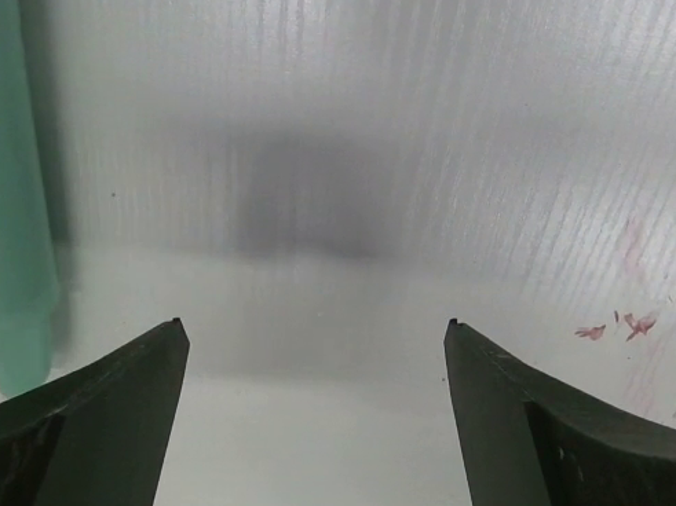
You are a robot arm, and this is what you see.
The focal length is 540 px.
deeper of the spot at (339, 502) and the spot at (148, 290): the spot at (339, 502)
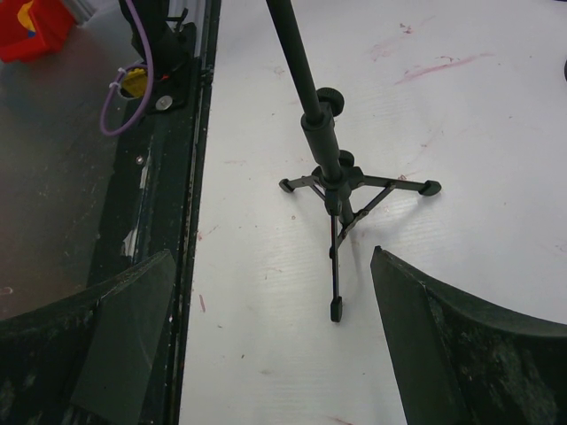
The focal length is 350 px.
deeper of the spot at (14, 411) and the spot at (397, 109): the spot at (397, 109)
